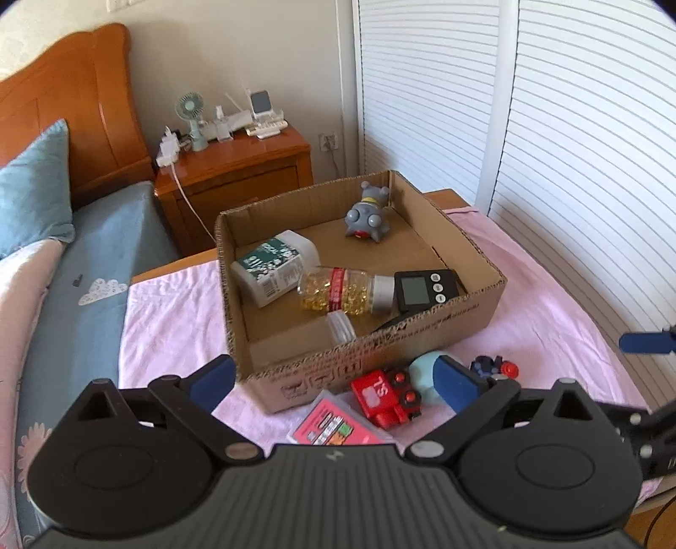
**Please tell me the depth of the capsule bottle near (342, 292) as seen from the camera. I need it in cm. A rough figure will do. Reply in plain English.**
The capsule bottle near (342, 292) has a depth from the camera of 29 centimetres.

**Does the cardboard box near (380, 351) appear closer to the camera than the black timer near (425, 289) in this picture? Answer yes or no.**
Yes.

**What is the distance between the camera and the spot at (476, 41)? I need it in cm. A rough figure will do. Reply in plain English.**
The distance from the camera to the spot at (476, 41) is 50 centimetres.

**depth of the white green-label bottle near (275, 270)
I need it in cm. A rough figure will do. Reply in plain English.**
The white green-label bottle near (275, 270) has a depth from the camera of 32 centimetres.

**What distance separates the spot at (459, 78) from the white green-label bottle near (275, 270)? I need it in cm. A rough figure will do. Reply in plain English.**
Going straight from the spot at (459, 78) to the white green-label bottle near (275, 270) covers 69 centimetres.

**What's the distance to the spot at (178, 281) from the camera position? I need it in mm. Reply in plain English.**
The spot at (178, 281) has a depth from the camera of 405 millimetres.

